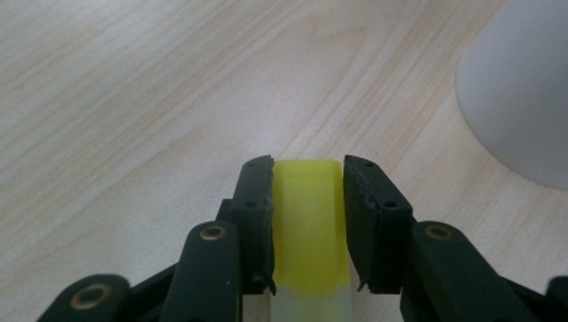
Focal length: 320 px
The surface at (119, 235) and the surface at (67, 23) are 3.9 in apart.
The surface at (25, 145) lies at roughly 4.6 in from the camera.
The camera depth at the surface at (273, 16) is 5.7 in.
Seen from the camera, the surface at (119, 235) lies at a depth of 4.3 in.
From the lens, the surface at (80, 68) is about 5.1 in away.
The camera is separated from the surface at (60, 226) by 4.2 in.
The 3D distance between the surface at (25, 145) and the surface at (60, 226) comes to 1.4 in.
